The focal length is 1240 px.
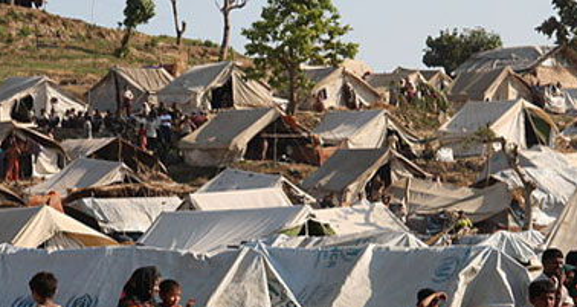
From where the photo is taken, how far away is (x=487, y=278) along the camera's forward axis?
35.1 feet

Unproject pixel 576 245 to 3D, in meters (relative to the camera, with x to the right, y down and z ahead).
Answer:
(3.00, 0.96, 13.00)

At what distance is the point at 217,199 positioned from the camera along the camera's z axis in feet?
68.1

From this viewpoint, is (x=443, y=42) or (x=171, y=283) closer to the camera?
(x=171, y=283)

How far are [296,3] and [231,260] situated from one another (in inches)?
1288

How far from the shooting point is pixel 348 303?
11.2 metres

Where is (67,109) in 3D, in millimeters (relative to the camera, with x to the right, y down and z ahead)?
(-7494, -1507, 41861)

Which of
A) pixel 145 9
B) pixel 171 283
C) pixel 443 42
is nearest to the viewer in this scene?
pixel 171 283

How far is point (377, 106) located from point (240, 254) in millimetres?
36127

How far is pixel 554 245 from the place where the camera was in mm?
13060

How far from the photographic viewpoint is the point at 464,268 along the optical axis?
10699 millimetres

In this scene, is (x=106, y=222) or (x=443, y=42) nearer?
(x=106, y=222)

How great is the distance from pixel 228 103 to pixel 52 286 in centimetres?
3520

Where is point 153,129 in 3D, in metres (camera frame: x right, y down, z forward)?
(-3.96, -0.72, 36.17)

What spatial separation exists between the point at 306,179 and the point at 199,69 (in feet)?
45.8

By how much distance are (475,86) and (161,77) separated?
47.4ft

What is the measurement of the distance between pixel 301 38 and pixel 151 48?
2435cm

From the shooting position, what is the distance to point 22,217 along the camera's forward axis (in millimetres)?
14644

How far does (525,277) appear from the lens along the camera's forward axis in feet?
35.2

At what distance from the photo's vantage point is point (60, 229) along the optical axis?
14.8m

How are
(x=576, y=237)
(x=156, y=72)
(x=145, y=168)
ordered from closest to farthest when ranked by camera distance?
(x=576, y=237) → (x=145, y=168) → (x=156, y=72)

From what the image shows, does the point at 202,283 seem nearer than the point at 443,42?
Yes

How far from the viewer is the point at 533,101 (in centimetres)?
5247
